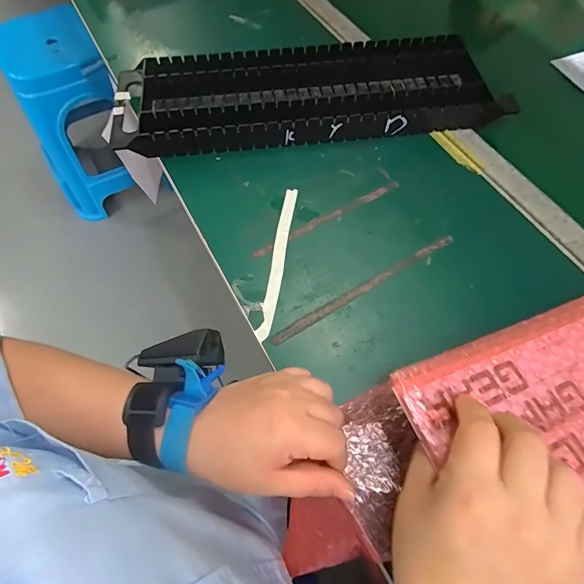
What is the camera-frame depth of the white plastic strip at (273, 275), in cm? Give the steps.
Edges: (295, 188), (260, 343)
True size parallel to the image plane ≈ 15.4 cm
Size in the image = sqrt((295 - 260)^2 + (343 - 188)^2) = 159 px
Focal length ≈ 380 px
Depth = focal length * true size / size in the image = 380 * 15.4 / 159 = 36.8 cm
